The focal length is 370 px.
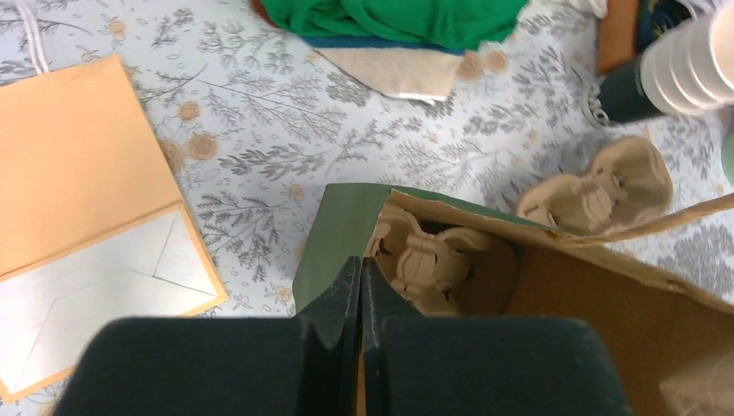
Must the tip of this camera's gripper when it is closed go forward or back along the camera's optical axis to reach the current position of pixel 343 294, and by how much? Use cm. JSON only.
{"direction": "back", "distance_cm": 4.9}

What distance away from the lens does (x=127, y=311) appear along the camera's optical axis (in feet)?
1.171

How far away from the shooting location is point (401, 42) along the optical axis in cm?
39.1

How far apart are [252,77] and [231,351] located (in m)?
0.412

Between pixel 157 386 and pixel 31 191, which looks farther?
pixel 31 191

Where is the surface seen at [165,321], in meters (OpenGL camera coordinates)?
(-0.019, -0.010, -0.034)

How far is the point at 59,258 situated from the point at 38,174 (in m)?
0.081

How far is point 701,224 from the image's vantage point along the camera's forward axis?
1.683 feet

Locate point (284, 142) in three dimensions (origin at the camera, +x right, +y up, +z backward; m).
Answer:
(-0.091, 0.075, -0.401)

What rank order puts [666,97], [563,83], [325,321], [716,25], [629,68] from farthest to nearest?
1. [563,83]
2. [629,68]
3. [666,97]
4. [716,25]
5. [325,321]

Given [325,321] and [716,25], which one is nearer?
[325,321]

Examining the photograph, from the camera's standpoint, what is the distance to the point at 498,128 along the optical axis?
1.492 ft

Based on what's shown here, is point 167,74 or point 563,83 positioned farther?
point 563,83

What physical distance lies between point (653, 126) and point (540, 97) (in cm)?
17.9

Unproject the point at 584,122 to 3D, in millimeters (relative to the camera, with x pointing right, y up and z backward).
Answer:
(282, 116, -481)

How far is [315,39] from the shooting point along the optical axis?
0.401m

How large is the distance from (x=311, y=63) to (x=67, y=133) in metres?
0.248

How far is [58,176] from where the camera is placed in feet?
1.147

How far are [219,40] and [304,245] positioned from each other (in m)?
0.236

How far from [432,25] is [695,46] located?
23.8 centimetres

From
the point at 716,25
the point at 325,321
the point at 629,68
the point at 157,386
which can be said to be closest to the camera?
the point at 157,386

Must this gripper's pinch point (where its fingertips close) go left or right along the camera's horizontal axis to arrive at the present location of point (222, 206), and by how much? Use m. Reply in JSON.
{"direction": "left", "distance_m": 0.149}

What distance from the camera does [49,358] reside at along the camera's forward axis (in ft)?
1.122

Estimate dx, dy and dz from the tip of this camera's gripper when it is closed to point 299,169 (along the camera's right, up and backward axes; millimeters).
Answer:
(-72, 65, -253)

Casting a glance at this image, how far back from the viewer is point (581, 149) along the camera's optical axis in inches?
18.82

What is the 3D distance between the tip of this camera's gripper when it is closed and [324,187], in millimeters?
266

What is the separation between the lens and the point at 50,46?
14.12 inches
